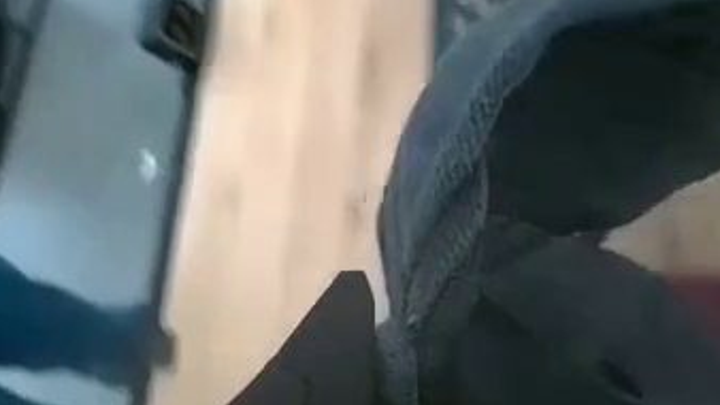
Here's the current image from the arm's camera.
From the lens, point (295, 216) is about 45.5 centimetres away.
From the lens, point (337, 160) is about 44.9 centimetres away.
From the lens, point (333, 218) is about 43.8 centimetres away.
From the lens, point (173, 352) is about 47.7 centimetres away.
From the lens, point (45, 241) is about 202.6 centimetres away.
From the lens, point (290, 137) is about 47.6 centimetres away.
